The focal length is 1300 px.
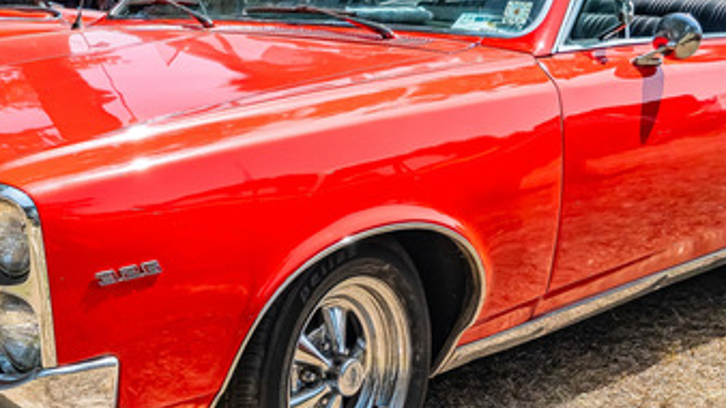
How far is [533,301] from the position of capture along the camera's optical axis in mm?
3541

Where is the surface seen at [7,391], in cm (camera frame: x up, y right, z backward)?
(-35, -67, -241)

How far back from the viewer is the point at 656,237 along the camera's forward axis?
12.8 ft

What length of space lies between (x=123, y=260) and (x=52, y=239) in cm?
16

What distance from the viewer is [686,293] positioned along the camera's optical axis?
207 inches

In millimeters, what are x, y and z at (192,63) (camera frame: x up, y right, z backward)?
(369, -448, -3365)

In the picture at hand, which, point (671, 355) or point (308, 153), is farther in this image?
point (671, 355)

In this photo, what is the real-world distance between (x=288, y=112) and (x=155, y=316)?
61 cm

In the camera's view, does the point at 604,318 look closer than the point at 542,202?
No

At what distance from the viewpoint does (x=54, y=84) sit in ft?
10.4

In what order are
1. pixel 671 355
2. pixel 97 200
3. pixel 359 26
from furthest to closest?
pixel 671 355, pixel 359 26, pixel 97 200

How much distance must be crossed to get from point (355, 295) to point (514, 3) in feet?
3.72

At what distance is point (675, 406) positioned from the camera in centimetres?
400

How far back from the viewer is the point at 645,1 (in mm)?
5687

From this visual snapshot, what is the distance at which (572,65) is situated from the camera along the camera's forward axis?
11.9ft

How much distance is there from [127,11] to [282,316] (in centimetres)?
186

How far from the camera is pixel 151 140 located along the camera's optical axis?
2.63 meters

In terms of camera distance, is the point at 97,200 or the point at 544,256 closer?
the point at 97,200

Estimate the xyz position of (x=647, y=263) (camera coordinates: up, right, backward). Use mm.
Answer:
(-174, 841, -3925)

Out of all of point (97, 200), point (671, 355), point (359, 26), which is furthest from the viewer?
point (671, 355)

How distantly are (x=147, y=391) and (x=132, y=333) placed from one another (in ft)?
0.45

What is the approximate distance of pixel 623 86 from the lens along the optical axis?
12.1ft

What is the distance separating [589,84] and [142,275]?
1.58m
